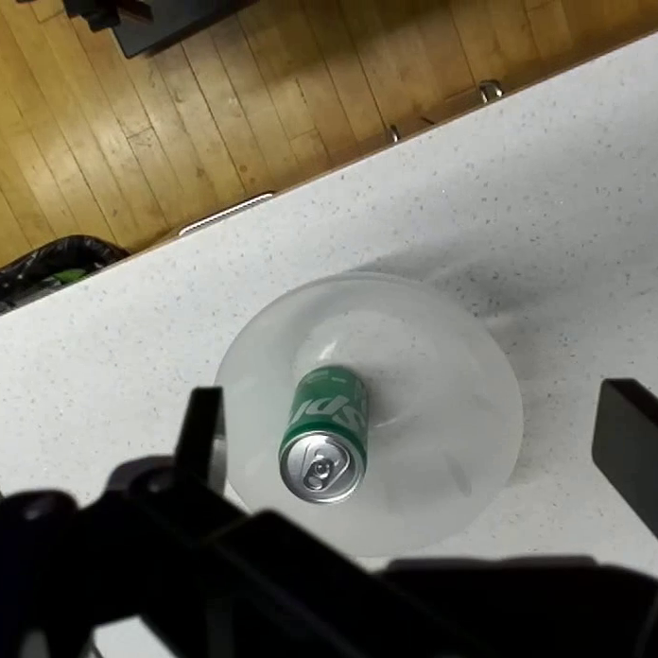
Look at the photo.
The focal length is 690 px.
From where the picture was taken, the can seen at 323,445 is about 0.416 m away.
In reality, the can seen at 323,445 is 0.051 m wide.
